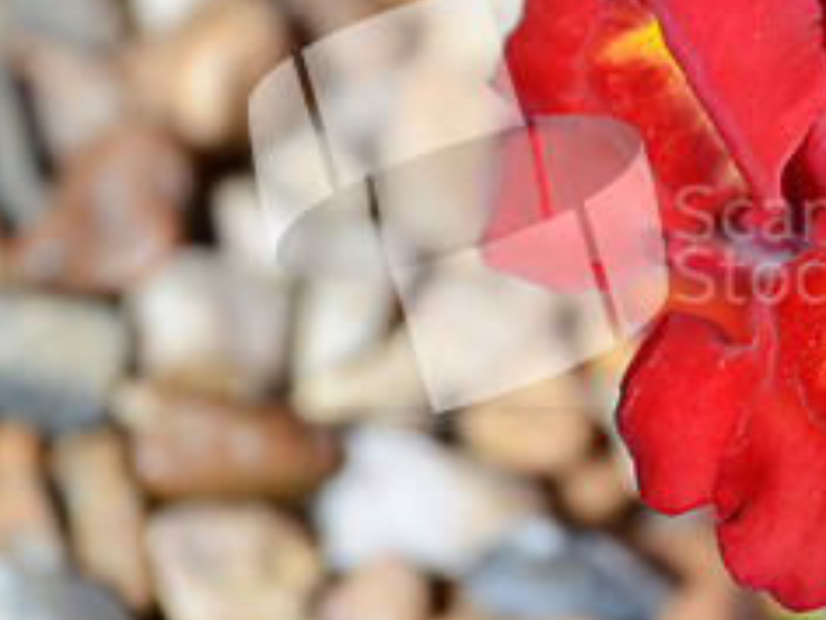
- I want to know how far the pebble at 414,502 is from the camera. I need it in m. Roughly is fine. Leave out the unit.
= 0.22
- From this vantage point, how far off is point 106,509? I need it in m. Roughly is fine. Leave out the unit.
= 0.21
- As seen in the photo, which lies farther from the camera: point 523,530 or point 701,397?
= point 523,530
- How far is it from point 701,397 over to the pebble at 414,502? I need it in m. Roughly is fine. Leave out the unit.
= 0.07
